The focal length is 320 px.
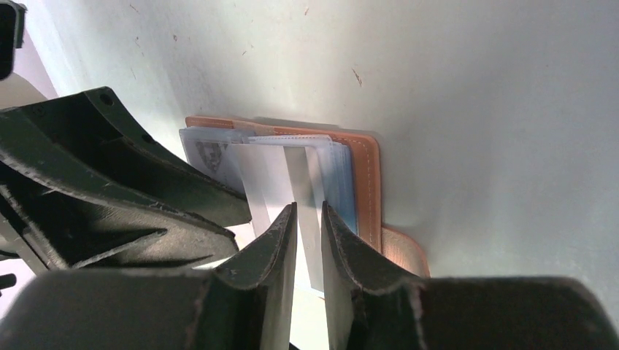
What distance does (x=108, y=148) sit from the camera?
0.18 metres

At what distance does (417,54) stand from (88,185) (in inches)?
5.82

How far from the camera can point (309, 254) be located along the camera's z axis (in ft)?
0.55

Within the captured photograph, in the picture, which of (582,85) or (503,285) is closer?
(503,285)

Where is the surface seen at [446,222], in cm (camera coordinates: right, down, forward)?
(4.9, 1.7, 11.4)

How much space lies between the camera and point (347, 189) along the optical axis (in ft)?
0.45

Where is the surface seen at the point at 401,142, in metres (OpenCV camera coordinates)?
(0.032, -0.012, 0.114)

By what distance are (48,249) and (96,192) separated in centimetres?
3.7

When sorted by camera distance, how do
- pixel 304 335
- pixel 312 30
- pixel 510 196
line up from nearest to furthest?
pixel 510 196
pixel 312 30
pixel 304 335

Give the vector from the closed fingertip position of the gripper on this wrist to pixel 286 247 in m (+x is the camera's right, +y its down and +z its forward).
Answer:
(-0.006, 0.005, -0.054)

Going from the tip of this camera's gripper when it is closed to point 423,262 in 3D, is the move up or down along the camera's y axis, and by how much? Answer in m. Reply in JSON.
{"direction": "down", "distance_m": 0.019}

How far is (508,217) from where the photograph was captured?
3.85 inches

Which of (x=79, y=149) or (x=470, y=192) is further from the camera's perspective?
(x=79, y=149)

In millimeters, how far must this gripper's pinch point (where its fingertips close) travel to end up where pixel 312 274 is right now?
46

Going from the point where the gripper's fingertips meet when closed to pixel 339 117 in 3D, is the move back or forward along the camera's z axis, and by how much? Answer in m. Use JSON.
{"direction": "back", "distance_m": 0.019}

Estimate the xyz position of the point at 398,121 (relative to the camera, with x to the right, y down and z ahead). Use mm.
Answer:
(31, -19, 112)

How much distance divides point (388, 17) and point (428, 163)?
0.165 ft

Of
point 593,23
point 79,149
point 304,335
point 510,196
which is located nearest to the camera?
point 593,23

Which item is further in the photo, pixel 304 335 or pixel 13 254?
pixel 304 335

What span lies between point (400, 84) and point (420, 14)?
0.02 m

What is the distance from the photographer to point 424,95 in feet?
0.33

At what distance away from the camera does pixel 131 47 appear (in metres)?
0.26

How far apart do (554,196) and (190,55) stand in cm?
19.8

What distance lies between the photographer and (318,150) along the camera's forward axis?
13.9cm

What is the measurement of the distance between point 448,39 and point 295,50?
0.07 metres

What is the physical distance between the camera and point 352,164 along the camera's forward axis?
0.13 metres

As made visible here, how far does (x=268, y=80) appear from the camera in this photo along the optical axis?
153 millimetres
